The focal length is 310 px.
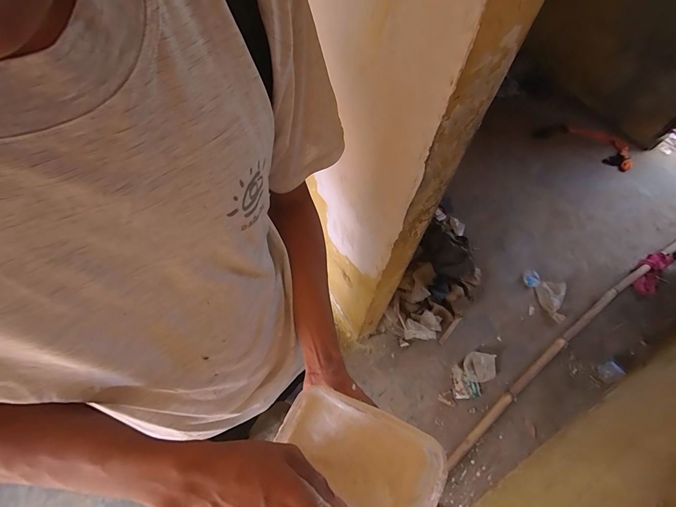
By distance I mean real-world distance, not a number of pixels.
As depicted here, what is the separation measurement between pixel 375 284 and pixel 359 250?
0.354ft

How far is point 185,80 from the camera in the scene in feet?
0.602

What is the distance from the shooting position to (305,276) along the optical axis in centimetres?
44.6

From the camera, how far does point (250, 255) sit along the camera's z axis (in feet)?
1.039

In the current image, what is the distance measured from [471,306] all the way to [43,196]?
1542 millimetres

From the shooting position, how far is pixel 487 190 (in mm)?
1770

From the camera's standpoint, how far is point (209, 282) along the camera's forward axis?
0.295 metres

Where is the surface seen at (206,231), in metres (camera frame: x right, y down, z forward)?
(-0.104, -0.017, 0.247)

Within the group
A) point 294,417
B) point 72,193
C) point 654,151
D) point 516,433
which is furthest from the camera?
point 654,151

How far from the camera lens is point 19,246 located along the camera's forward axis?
16.8cm

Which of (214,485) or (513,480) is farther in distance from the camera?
(513,480)

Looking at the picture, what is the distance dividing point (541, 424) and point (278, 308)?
1352 millimetres

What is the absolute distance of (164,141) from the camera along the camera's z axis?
18.7 cm

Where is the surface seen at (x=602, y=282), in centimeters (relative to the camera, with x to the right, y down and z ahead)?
(125.0, 13.8, 148.2)

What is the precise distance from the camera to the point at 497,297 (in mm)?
1518

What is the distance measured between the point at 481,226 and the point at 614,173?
0.903 m

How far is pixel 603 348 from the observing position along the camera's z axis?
1.404 meters

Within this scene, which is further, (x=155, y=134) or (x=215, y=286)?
(x=215, y=286)

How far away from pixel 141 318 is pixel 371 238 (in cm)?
59.5

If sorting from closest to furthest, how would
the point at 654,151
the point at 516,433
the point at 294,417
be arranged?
the point at 294,417 → the point at 516,433 → the point at 654,151

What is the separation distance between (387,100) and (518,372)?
1.312 meters

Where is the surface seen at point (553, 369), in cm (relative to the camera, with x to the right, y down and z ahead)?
(92.6, 49.7, 134.7)

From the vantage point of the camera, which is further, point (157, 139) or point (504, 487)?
point (504, 487)
